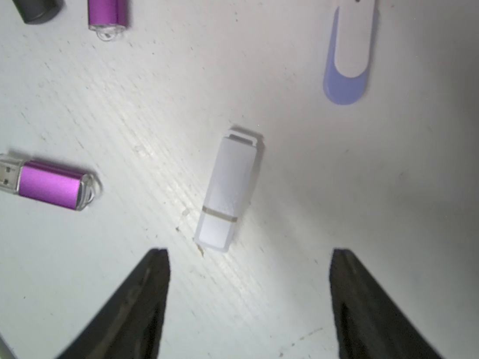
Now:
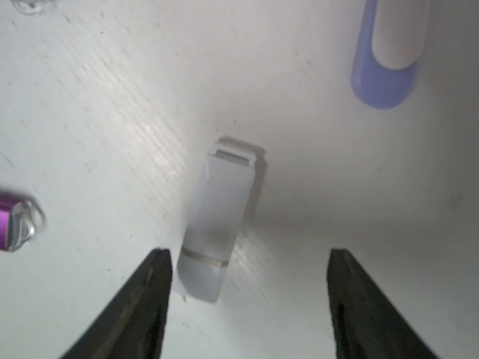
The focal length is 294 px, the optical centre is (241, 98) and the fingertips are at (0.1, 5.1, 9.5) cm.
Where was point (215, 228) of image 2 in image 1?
[228, 192]
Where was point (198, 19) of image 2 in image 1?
[219, 45]
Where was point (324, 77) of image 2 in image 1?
[304, 84]
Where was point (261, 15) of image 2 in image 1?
[261, 43]
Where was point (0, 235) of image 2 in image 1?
[71, 197]
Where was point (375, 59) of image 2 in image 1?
[337, 70]
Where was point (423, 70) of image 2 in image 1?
[372, 79]
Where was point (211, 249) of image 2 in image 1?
[224, 208]
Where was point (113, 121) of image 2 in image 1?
[157, 115]
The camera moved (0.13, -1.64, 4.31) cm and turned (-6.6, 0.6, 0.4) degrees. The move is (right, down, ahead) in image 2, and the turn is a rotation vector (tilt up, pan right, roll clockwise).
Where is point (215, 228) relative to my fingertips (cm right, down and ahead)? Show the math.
In image 1: (228, 192)
Lens distortion: small
Corrected for the turn = (228, 192) rotated by (6.6, -0.6, -0.4) degrees = (226, 156)
Parallax in y = 156 − 228 = -72 px
Pixels from centre = 156 − 98 = 58 px
Depth = (focal length × move down − pixels from centre × move ahead) ÷ parallax = (294 × (-1.64) − 58 × 4.31) ÷ (-72) = (-482.16 − 249.98) ÷ (-72) = -732.14 ÷ (-72) = 10.2 cm
Right of the camera ≈ -0.9 cm
Down from the camera ≈ 4.2 cm
From the fingertips = (right, down, depth) − fingertips = (-0.9, 4.2, 10.2) − (0.1, 5.1, 9.5) = (-1.0, -0.9, 0.7) cm
If I closed now, would that point be between the fingertips? maybe
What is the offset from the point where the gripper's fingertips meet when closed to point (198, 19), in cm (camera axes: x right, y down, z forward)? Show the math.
In image 1: (219, 45)
Lens distortion: small
Corrected for the turn = (219, 45) rotated by (6.6, -0.6, -0.4) degrees = (215, 9)
Parallax in x = 215 − 198 = 17 px
Pixels from centre = 215 − 241 = -26 px
Depth = (focal length × move right − pixels from centre × move ahead) ÷ parallax = (294 × 0.13 − (-26) × 4.31) ÷ 17 = (38.22 − (-112.06)) ÷ 17 = 150.28 ÷ 17 = 8.8 cm
Right of the camera ≈ -1.3 cm
Down from the camera ≈ -2.2 cm
From the fingertips = (right, down, depth) − fingertips = (-1.3, -2.2, 8.8) − (0.1, 5.1, 9.5) = (-1.4, -7.3, -0.7) cm
If I closed now, would that point be between the fingertips? no
